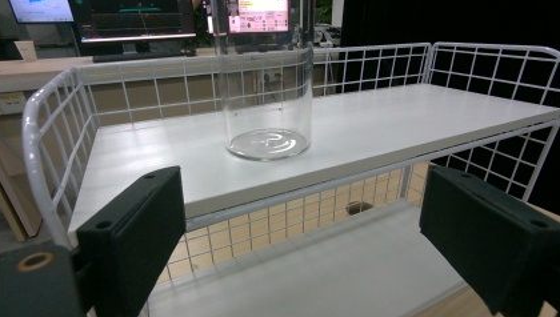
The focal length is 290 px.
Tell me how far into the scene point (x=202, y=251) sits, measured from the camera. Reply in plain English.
Close to 38.2 cm.

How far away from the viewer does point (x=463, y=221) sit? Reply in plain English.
Roughly 8.2 cm from the viewpoint.

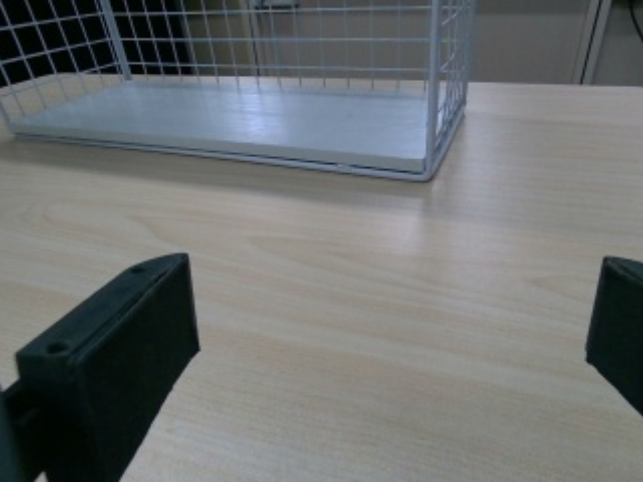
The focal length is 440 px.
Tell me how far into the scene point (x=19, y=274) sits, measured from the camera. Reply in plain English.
Close to 23.7 cm.

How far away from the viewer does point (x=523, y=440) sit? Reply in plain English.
Roughly 13.3 cm from the viewpoint.

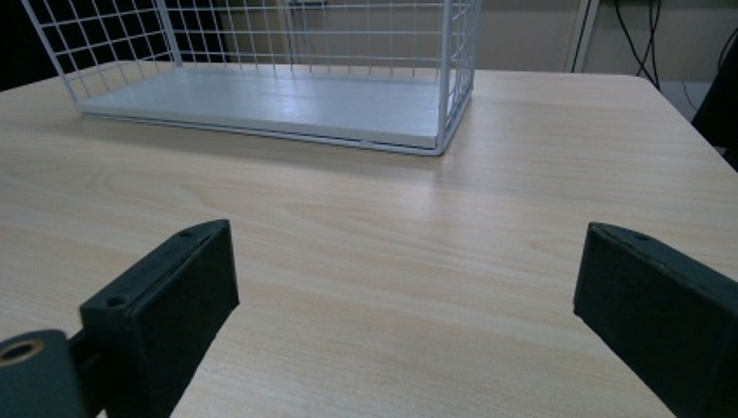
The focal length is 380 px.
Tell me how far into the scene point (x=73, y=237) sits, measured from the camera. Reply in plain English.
Close to 22.4 cm.

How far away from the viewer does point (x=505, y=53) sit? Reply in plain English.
Roughly 142.2 cm from the viewpoint.

